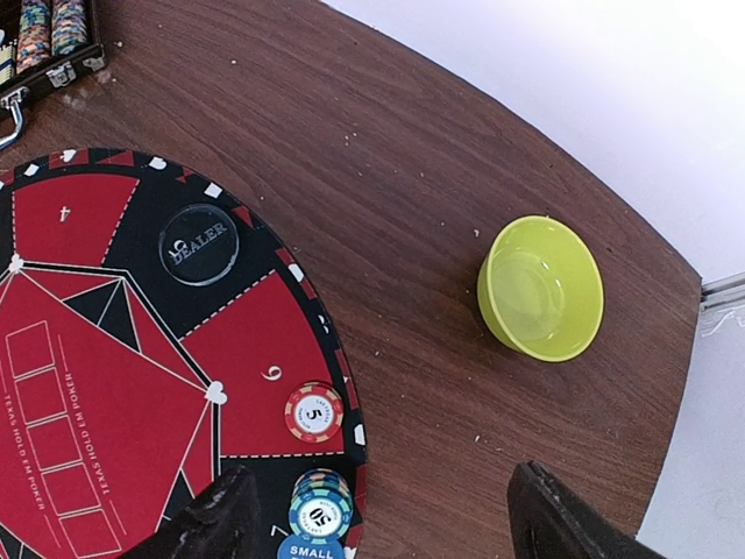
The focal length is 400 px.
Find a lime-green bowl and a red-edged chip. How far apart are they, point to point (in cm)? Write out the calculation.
Lime-green bowl: at (539, 276), depth ~ 32.5 cm
Red-edged chip: at (314, 410), depth ~ 26.0 cm
Difference in the image plane ~ 20.5 cm
Depth difference = 32.5 - 26.0 = 6.5 cm
Straight-line distance = sqrt(difference in the image plane**2 + depth difference**2) = sqrt(20.5**2 + 6.5**2) = 21.5 cm
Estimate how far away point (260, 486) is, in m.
0.242
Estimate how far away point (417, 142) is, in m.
0.347
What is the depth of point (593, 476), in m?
0.303
